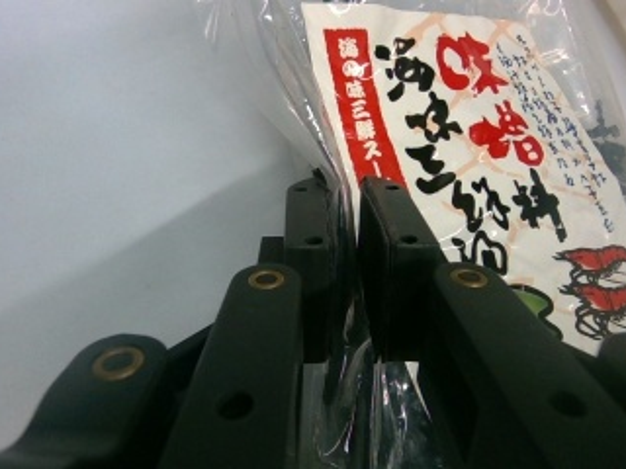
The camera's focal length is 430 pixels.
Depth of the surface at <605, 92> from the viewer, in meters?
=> 0.20 m
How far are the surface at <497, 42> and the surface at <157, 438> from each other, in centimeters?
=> 15 cm
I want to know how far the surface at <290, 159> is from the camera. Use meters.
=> 0.13 m
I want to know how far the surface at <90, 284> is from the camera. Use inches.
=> 4 in
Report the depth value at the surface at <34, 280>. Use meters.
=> 0.09 m
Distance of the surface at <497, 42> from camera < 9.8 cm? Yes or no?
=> No
